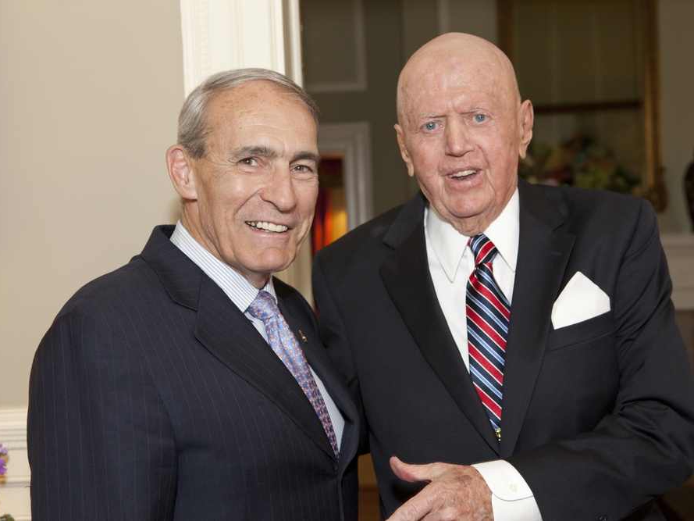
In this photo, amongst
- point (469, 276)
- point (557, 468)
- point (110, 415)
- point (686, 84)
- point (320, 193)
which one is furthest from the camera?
point (320, 193)

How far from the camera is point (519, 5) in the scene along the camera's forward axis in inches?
225

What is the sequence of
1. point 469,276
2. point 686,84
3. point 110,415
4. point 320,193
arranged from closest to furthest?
point 110,415
point 469,276
point 686,84
point 320,193

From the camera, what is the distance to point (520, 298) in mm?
1597

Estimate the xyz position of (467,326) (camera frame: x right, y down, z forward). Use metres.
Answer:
(0.27, 0.15, 1.65)

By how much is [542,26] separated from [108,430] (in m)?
5.35

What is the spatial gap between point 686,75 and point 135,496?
555 cm

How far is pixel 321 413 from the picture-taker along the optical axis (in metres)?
1.52

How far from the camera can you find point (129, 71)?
1928 mm

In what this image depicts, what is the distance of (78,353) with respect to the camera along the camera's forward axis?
3.91 ft

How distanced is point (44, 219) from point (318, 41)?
16.1 feet

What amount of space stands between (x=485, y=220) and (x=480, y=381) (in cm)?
37

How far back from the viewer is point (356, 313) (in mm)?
1803

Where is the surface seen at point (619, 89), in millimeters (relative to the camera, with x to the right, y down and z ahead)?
(2093, -1313, 5689)

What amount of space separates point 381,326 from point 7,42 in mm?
1192

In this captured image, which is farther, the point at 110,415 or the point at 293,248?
the point at 293,248

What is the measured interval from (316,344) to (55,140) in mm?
863

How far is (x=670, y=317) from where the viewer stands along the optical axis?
1.57 m

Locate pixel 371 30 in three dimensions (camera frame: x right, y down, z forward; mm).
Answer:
(216, -1984, 6442)

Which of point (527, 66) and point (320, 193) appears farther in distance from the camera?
point (320, 193)

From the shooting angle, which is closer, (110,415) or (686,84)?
(110,415)

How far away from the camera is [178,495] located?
1280 millimetres

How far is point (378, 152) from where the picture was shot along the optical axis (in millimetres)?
6414
